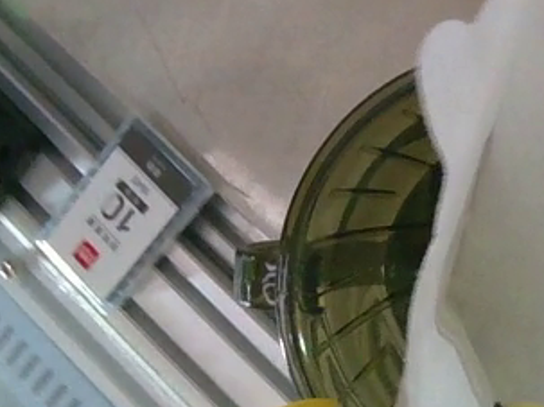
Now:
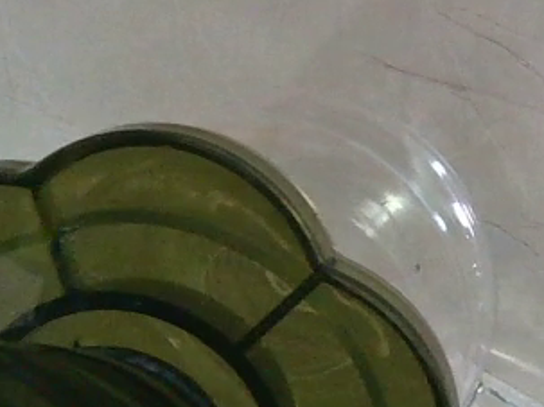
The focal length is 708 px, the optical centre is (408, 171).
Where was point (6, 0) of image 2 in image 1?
[398, 16]
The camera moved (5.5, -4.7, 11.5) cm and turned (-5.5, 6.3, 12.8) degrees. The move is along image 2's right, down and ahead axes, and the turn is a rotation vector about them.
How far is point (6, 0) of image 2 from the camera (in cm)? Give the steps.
Match in image 1: (398, 16)
Lens distortion: small
With the camera's turn undone = (398, 16) rotated by (5.5, -6.3, -12.8) degrees = (276, -43)
Parallax in x = 276 - 6 = 270 px
Pixels from centre = 276 - 408 = -132 px
Depth = (focal length * move right - pixels from centre * move ahead) / parallax = (708 * 5.5 - (-132) * 11.5) / 270 = (3894 - (-1518)) / 270 = 5412 / 270 = 20.0 cm
